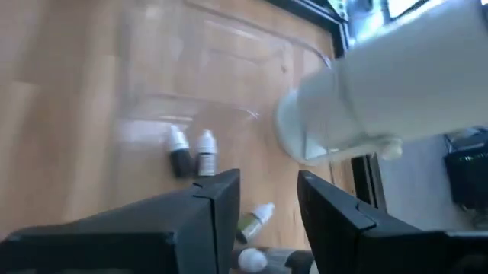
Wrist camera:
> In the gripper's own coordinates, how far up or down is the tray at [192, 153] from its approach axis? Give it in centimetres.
4.0 cm down
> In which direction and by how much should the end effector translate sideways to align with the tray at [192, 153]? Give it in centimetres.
6.4 cm left
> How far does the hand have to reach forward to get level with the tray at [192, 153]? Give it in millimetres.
approximately 119 mm
